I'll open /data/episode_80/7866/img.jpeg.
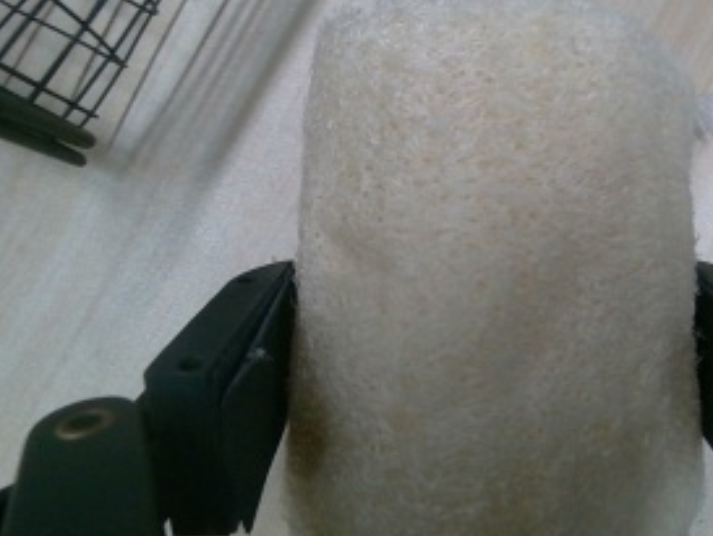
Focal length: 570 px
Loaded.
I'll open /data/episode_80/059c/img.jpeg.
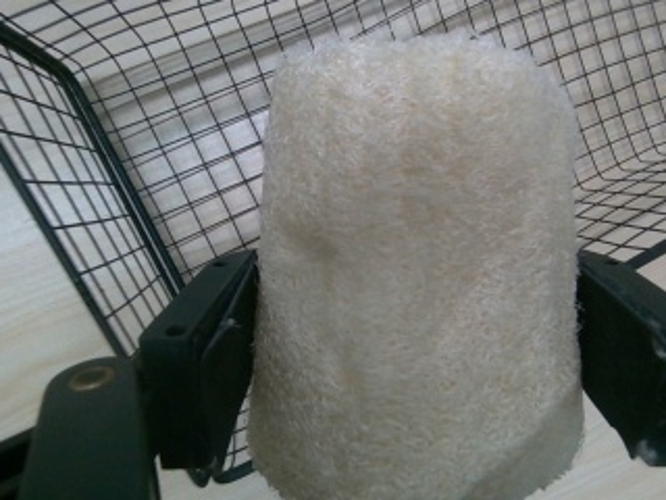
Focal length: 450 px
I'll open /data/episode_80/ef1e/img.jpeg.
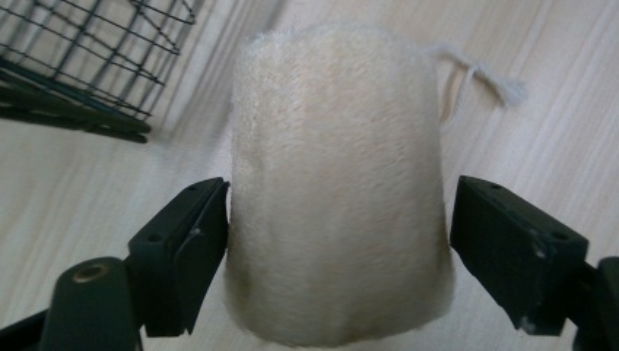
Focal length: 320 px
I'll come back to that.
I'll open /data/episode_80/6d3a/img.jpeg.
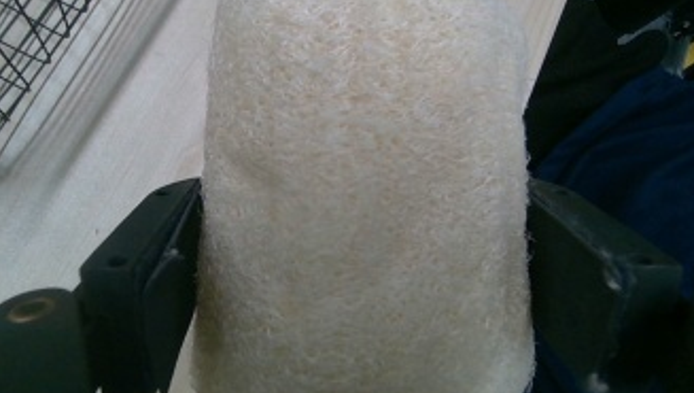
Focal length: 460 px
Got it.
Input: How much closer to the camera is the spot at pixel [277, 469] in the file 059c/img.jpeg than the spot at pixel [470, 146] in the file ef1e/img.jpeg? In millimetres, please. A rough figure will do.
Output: 52 millimeters.
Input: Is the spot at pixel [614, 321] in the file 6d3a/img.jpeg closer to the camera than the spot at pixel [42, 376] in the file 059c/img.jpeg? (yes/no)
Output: Yes.
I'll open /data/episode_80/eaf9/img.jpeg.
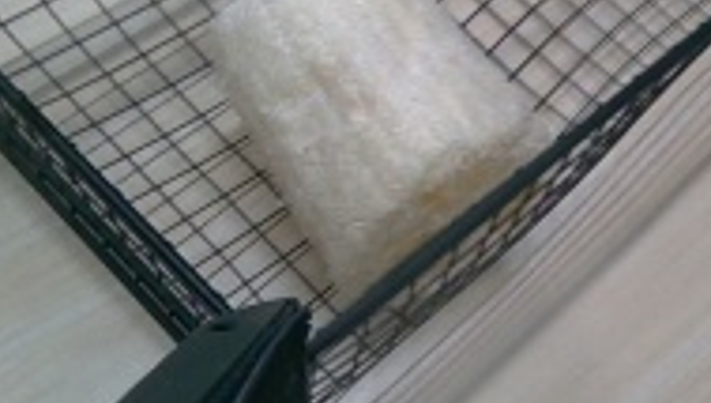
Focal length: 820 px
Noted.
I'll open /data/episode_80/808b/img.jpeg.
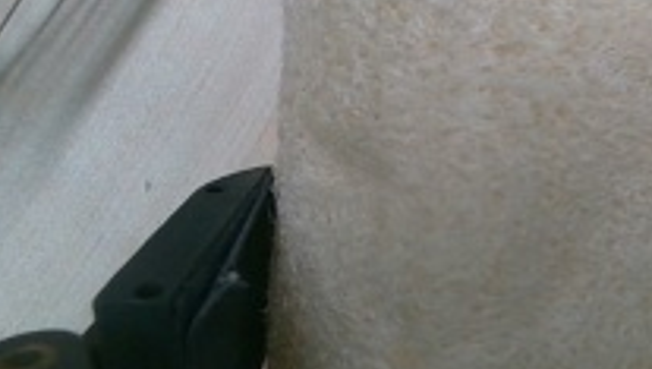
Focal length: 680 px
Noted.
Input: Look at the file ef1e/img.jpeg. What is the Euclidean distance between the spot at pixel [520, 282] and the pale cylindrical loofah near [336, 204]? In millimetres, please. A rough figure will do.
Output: 42 millimeters.
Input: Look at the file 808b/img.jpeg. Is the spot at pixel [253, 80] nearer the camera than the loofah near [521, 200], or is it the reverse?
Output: The loofah near [521, 200].
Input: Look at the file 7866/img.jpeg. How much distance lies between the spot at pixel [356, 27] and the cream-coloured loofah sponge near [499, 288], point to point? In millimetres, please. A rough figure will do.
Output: 41 millimeters.
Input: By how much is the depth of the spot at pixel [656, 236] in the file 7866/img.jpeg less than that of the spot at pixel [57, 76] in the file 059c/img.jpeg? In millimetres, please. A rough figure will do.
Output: 107 millimeters.
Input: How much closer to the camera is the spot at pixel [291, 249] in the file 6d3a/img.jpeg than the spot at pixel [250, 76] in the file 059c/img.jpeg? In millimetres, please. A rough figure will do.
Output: 126 millimeters.
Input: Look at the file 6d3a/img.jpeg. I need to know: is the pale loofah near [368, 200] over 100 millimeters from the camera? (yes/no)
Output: No.
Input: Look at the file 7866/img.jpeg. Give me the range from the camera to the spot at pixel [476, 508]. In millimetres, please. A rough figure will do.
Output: 72 millimeters.
